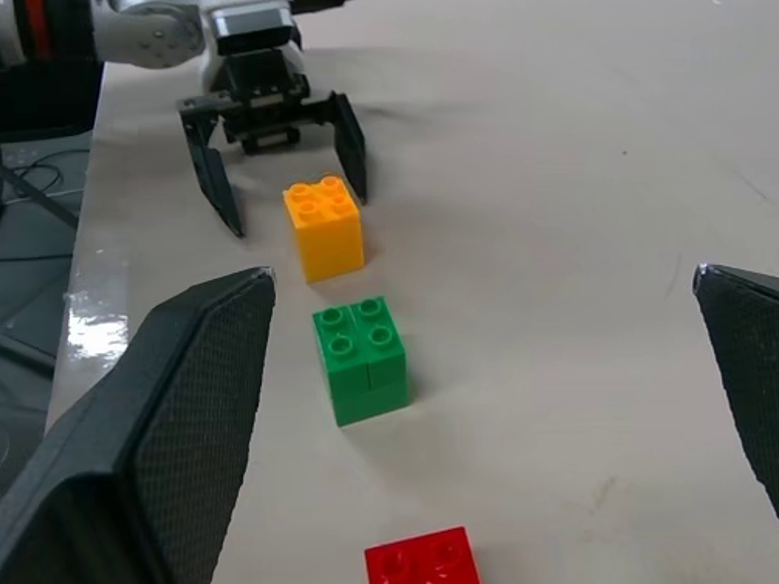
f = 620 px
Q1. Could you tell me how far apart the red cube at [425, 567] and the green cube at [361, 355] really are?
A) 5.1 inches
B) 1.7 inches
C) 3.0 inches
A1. C

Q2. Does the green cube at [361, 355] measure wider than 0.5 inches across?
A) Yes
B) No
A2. A

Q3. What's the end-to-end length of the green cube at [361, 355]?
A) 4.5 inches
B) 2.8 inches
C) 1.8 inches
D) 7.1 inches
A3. C

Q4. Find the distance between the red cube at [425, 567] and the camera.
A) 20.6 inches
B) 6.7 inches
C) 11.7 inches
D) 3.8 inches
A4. B

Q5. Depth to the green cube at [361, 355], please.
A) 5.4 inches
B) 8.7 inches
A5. B

